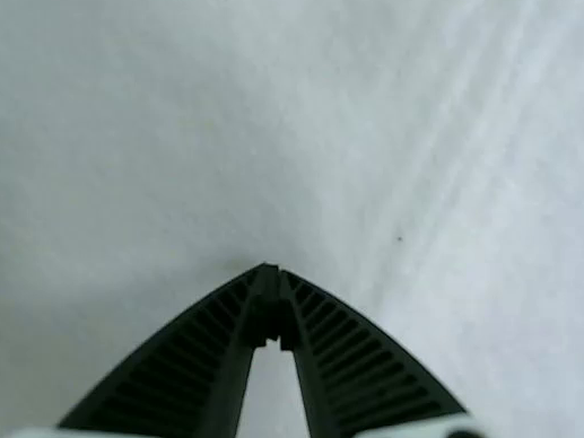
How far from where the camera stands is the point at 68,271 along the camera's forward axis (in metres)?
0.133

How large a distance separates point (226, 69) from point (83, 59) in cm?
3.4

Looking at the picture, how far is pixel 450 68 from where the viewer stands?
11.2 centimetres

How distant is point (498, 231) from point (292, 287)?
5.0cm

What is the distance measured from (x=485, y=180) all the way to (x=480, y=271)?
2.2 centimetres

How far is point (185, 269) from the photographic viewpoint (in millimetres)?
130

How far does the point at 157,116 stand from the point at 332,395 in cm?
7.5

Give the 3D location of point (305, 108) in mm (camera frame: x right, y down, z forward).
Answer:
(3, -26, 118)

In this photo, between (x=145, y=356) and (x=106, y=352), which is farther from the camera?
(x=106, y=352)

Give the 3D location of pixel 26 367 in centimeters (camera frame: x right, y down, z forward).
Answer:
(-7.2, 4.0, 14.1)

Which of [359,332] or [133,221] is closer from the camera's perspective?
[359,332]

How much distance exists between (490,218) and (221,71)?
7.1 centimetres

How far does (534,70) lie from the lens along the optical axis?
0.111m

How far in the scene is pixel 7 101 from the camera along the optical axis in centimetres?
12.5

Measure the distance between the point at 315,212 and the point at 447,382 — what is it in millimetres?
55

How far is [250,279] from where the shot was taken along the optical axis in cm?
12.0

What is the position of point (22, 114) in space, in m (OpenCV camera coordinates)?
(-0.066, -0.025, 0.125)

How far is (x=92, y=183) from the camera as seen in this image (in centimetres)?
12.7

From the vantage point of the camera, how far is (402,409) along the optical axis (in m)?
0.083

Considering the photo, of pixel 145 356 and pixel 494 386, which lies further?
pixel 494 386

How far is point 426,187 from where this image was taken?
0.119 meters
